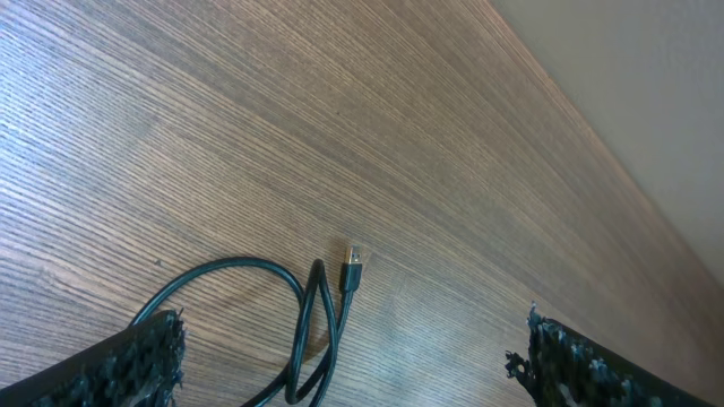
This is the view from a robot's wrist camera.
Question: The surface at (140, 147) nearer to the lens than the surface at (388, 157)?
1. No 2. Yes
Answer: 2. Yes

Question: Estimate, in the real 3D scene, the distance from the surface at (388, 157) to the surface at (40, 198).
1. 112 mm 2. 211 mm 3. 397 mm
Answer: 2. 211 mm

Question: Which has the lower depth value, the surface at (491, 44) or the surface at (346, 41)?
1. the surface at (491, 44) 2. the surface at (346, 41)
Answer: 2. the surface at (346, 41)

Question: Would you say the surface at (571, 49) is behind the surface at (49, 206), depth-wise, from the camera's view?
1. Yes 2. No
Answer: 1. Yes

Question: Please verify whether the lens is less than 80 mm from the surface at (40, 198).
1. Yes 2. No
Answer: 2. No

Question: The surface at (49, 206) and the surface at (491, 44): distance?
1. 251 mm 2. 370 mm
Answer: 2. 370 mm

